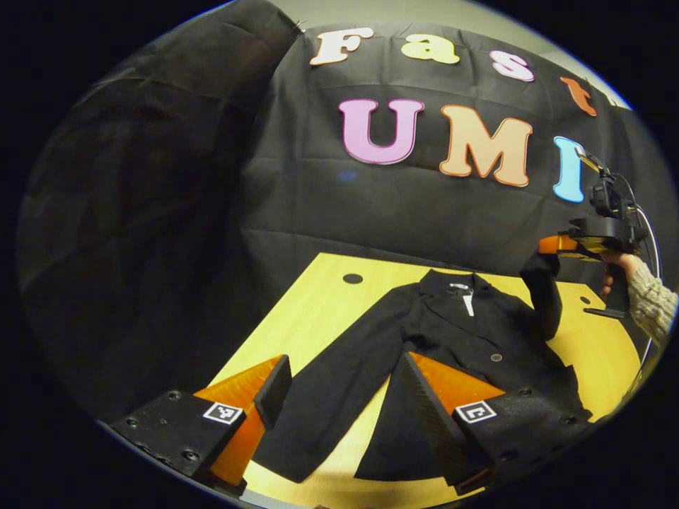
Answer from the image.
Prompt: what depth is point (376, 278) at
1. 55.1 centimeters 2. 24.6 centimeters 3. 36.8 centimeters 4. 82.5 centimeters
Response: 1

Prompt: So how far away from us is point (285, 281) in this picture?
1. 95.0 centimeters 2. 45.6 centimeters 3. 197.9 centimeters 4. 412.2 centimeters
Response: 1

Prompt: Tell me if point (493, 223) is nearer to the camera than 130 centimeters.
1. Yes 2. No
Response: 1

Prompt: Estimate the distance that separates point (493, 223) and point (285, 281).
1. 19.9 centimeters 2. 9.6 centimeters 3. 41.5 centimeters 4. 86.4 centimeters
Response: 4

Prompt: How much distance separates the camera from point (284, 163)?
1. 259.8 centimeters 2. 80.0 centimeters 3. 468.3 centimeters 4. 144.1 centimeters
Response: 2

